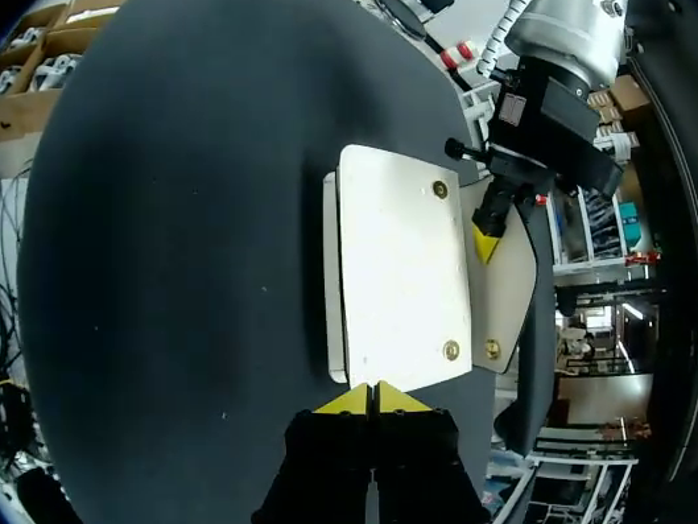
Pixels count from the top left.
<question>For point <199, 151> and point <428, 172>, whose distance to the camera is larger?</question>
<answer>point <428, 172></answer>
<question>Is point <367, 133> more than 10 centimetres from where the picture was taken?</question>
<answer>yes</answer>
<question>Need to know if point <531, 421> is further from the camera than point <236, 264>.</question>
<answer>yes</answer>
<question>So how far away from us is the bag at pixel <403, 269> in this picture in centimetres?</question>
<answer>22.0</answer>
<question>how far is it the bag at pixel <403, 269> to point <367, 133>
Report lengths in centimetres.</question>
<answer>19.6</answer>
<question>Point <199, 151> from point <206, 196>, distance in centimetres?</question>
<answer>3.9</answer>
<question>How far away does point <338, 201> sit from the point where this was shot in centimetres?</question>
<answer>20.3</answer>
